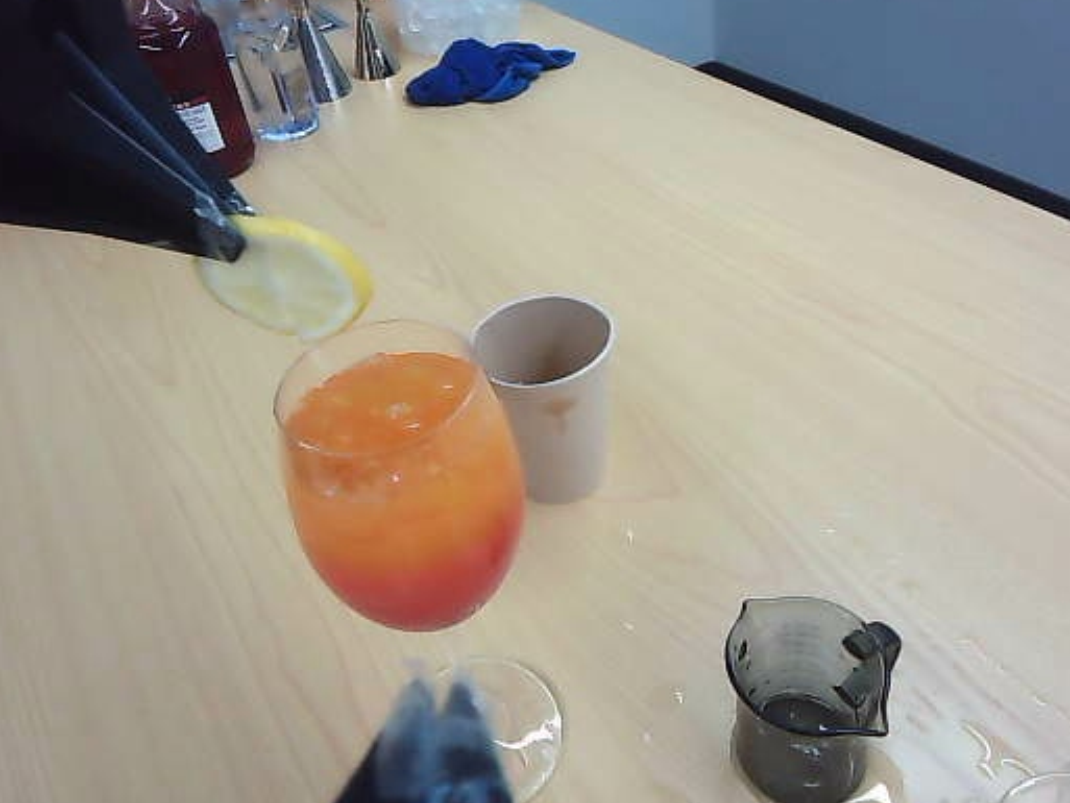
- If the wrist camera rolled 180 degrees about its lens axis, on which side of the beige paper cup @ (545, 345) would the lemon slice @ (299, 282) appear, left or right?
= right
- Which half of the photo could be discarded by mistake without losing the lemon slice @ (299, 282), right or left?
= right
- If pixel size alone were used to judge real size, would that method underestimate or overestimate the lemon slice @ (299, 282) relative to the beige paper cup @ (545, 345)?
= overestimate
